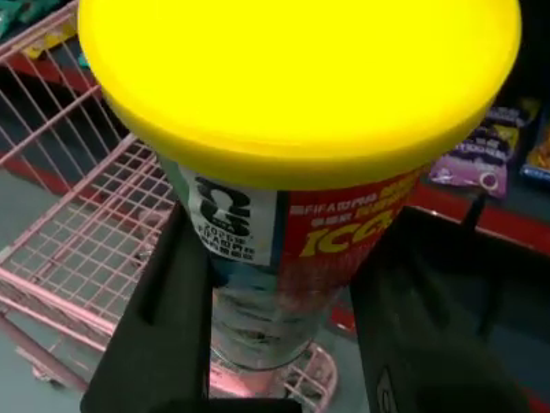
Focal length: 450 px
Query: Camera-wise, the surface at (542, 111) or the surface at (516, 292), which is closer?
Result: The surface at (542, 111)
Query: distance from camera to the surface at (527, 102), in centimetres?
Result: Around 77.8 centimetres
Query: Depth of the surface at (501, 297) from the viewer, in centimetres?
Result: Around 99.8 centimetres
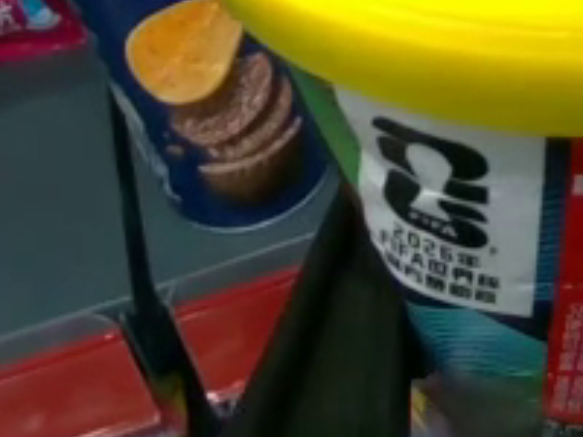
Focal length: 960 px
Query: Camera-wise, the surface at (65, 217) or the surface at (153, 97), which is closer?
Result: The surface at (153, 97)
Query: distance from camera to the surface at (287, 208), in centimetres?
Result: Around 34.6 centimetres
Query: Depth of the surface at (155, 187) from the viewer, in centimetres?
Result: Around 38.1 centimetres
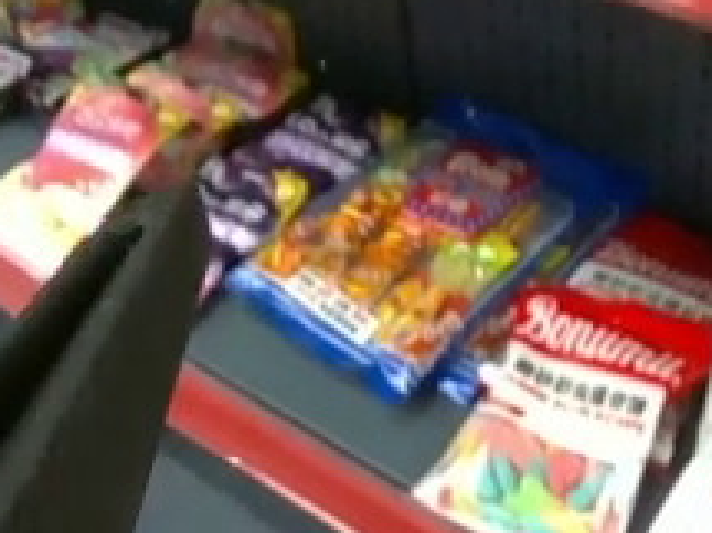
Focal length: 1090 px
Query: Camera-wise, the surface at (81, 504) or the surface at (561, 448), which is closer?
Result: The surface at (81, 504)
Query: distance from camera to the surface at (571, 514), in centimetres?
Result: Around 56.7 centimetres
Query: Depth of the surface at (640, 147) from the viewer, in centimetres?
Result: Around 73.7 centimetres
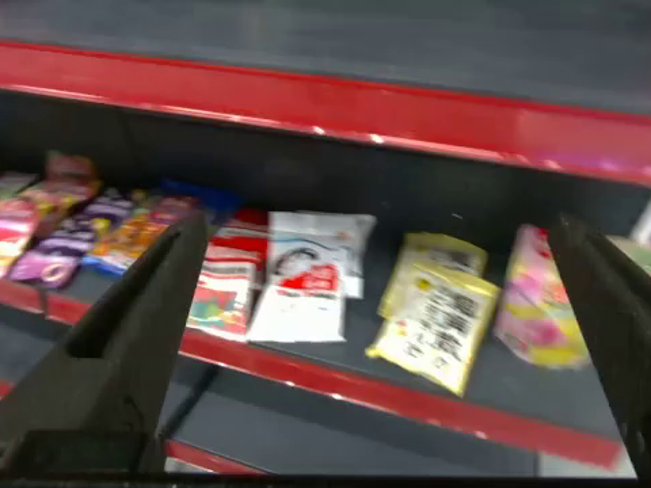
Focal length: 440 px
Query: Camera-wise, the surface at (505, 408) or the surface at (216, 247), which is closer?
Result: The surface at (505, 408)
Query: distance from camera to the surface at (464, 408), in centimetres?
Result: Around 57.0 centimetres
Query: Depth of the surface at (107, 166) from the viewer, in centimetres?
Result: Around 93.2 centimetres
